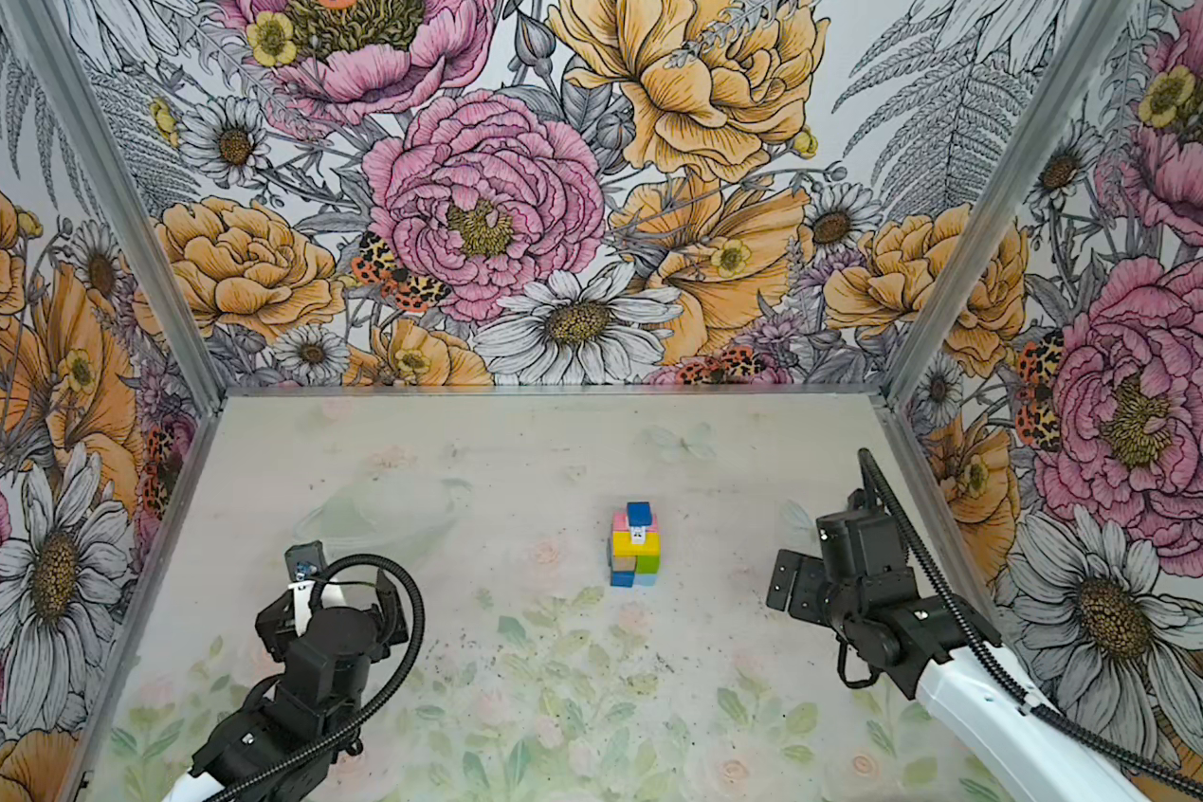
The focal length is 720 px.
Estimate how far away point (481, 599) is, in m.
0.99
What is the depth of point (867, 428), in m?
1.22
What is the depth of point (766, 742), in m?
0.88
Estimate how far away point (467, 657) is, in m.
0.94
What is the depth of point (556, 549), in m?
1.04
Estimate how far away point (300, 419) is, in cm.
122.1
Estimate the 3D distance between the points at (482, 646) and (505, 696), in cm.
7.3
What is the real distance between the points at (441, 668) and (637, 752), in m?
0.26
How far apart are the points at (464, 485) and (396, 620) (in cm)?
40.2
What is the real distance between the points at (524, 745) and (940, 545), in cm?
68.2
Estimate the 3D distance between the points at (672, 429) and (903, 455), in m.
0.38
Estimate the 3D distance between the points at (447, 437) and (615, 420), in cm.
28.4
